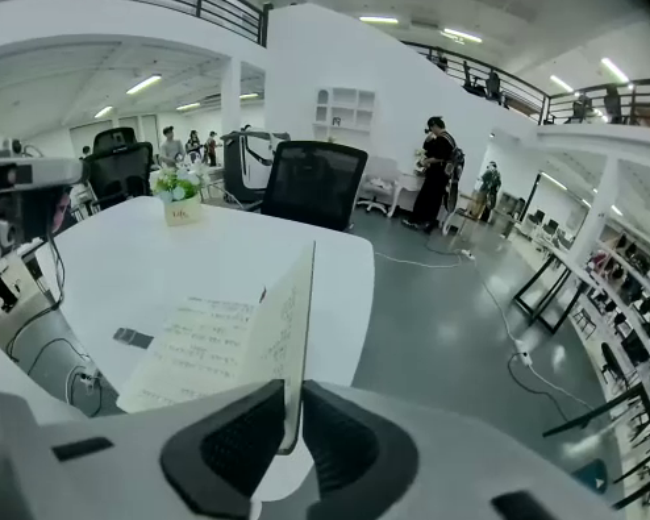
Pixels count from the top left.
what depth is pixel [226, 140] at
2.50 meters
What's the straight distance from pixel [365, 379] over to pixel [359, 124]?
3.58 meters
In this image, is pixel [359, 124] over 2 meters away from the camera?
Yes
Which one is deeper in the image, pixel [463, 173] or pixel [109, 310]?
Pixel [463, 173]
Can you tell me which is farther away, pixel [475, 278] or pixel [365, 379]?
Pixel [475, 278]
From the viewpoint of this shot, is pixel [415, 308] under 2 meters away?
Yes
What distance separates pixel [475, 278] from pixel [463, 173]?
1.86 meters
